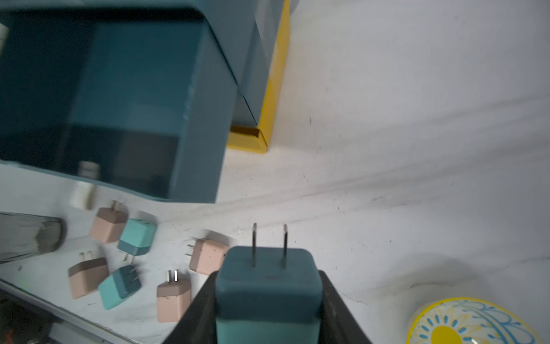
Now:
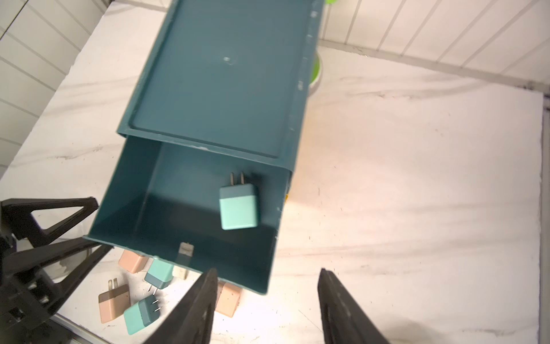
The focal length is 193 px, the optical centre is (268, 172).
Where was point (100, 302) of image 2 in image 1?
[71, 276]
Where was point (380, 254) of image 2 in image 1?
[395, 181]
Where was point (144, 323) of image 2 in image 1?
[120, 295]
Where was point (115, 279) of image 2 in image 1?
[89, 253]
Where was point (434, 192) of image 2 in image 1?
[461, 94]
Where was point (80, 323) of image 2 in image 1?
[59, 305]
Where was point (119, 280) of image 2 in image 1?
[94, 253]
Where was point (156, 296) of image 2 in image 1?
[135, 266]
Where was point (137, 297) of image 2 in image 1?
[115, 270]
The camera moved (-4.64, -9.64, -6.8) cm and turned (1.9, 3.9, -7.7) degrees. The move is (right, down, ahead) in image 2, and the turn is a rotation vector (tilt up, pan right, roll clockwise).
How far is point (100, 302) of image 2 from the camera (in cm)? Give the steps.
Match in image 1: (71, 276)
Lens distortion: small, but non-square pixels can throw off triangulation
Estimated depth ~ 34.0 cm
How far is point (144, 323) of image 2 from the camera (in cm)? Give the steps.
Match in image 1: (120, 295)
Lens distortion: small, but non-square pixels can throw off triangulation
Estimated depth ~ 33.4 cm
